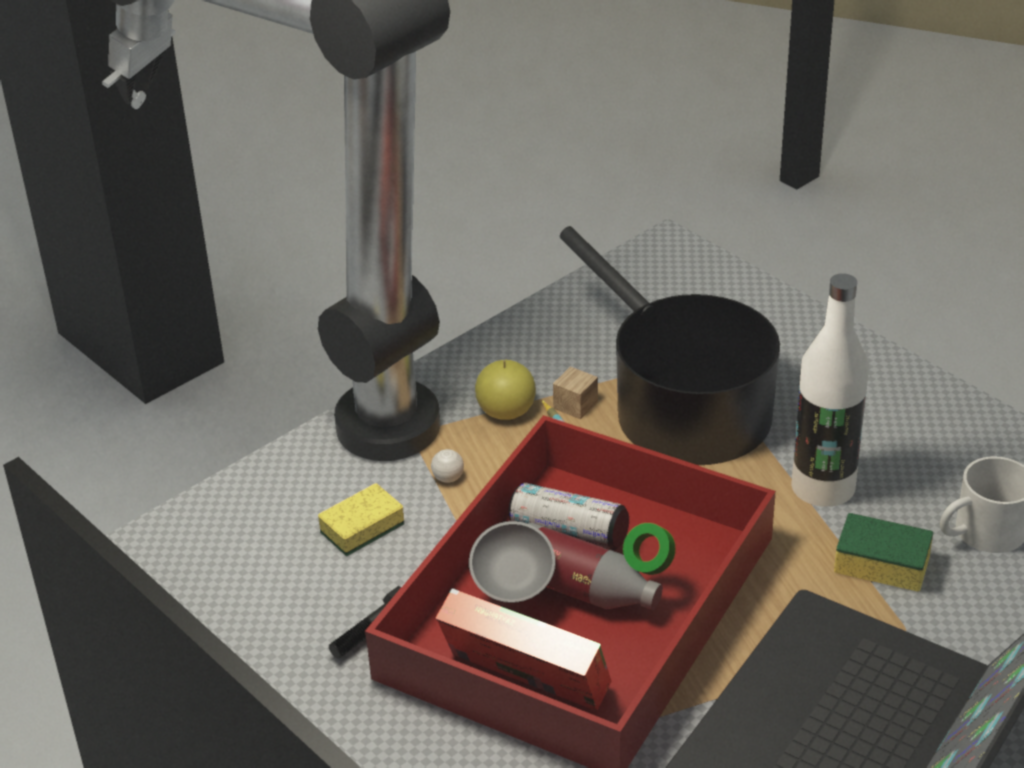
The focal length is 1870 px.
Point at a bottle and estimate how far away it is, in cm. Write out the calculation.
Position in the image: (597, 574)
Edges: (581, 599), (599, 547)
Apparent size = sqrt((599 - 581)**2 + (599 - 547)**2) = 55 px
Actual size ~ 6.1 cm
Depth = focal length * actual size / apparent size = 1870 * 6.1 / 55 = 207.4 cm
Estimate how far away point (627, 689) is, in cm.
200.0
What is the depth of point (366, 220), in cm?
209.8
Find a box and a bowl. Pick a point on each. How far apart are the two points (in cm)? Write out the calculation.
Box: at (525, 649), depth ~ 193.7 cm
Bowl: at (512, 561), depth ~ 208.4 cm
Offset across the image ~ 7.8 cm
Depth offset = 208.4 - 193.7 = 14.7 cm
Straight-line distance = sqrt(offset across the image**2 + depth offset**2) = sqrt(7.8**2 + 14.7**2) = 16.6 cm
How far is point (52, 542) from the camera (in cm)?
206.5
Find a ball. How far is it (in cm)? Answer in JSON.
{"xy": [447, 466], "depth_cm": 224.5}
